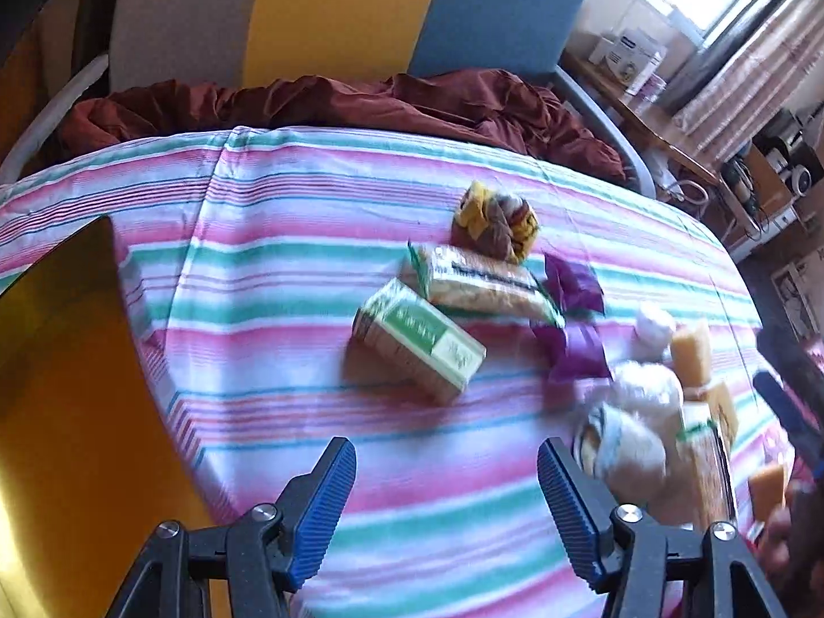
- What's the camera's distance to the green-and-white carton (millimetres)? Number only.
= 190
- Width of the green-and-white carton please. (in millimetres) Number only.
= 41
- I want to know how far the yellow-brown wrapped ball at (498,224) is from the snack bar packet at (483,284). (in millimetres) Number only.
= 49
- Report the longest visible dimension of the green-and-white carton. (in millimetres) Number only.
= 72
